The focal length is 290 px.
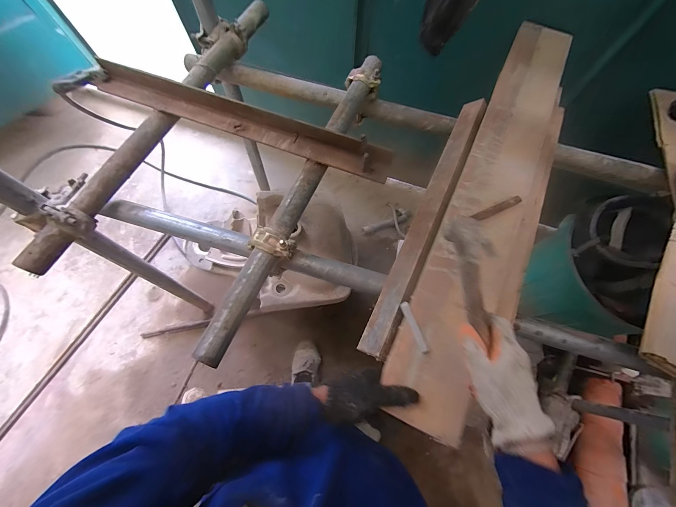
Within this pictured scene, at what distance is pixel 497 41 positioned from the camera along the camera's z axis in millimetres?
1076

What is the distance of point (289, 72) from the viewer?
1.056 metres

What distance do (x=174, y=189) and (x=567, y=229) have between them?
1754mm

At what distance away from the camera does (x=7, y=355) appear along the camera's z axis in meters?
1.261

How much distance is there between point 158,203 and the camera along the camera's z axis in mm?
1534

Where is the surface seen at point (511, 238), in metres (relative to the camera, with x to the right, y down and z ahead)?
(0.340, -0.029, 0.569)

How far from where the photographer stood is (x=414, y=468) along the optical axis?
45.68 inches

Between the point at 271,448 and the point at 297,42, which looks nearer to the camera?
the point at 271,448

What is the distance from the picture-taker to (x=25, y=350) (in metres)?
1.281

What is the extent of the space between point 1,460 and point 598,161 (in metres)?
2.282

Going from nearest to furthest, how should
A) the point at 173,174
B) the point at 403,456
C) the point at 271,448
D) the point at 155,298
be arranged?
the point at 271,448 → the point at 403,456 → the point at 155,298 → the point at 173,174

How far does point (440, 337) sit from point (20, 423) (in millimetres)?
1731

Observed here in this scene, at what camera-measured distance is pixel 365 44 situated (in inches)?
40.38

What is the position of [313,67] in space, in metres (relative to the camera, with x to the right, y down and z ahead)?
(-0.094, -0.709, 1.106)

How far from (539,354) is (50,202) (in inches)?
68.76

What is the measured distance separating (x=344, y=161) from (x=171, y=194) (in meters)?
1.308

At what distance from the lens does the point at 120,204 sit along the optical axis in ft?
2.054

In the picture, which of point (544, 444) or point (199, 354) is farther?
point (199, 354)

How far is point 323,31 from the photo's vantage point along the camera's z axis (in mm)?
1030

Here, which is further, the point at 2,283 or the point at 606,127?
the point at 2,283

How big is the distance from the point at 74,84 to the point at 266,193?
1.742ft

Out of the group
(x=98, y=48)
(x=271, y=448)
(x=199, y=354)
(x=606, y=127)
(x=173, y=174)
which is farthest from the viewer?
(x=98, y=48)

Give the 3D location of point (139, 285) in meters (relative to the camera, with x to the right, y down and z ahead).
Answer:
(-0.956, 0.155, 1.394)
